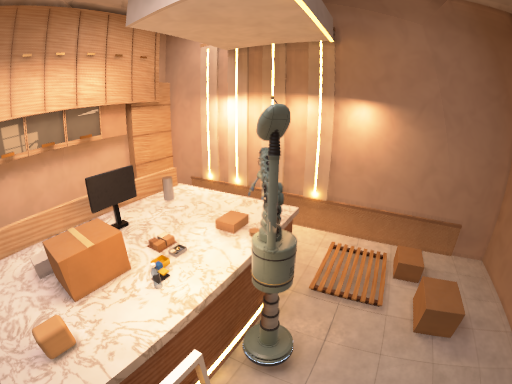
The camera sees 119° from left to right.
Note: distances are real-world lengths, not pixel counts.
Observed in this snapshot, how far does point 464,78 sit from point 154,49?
5751 millimetres

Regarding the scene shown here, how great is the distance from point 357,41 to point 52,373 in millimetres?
4904

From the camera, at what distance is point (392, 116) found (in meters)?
3.275

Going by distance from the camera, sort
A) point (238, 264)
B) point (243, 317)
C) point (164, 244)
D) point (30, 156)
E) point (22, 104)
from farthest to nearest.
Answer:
1. point (30, 156)
2. point (22, 104)
3. point (243, 317)
4. point (164, 244)
5. point (238, 264)

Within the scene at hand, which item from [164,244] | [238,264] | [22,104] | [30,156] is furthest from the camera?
[30,156]

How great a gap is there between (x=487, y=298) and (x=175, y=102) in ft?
22.927

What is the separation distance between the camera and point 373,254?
3439 mm

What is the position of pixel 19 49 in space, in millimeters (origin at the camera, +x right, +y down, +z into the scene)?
(-3518, -2120, 1991)

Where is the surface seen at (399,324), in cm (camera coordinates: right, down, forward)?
(161.0, 148.7, 216.3)

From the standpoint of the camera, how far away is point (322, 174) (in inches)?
160.12

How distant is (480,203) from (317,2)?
3888 millimetres

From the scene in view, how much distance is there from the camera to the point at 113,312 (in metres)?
1.258

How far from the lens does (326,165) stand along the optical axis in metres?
3.988

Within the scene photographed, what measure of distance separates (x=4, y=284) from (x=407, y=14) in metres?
5.852

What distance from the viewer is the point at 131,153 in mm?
4747

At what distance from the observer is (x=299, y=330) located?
7.426 feet

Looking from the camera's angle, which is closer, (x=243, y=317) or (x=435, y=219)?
(x=243, y=317)

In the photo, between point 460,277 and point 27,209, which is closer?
point 460,277

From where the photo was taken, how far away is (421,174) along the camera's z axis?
3.283 metres

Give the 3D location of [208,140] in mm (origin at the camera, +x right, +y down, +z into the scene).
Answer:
(-987, -1070, 4985)

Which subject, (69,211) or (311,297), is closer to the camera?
(69,211)

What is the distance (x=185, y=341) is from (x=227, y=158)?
12.969 ft

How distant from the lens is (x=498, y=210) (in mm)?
2669
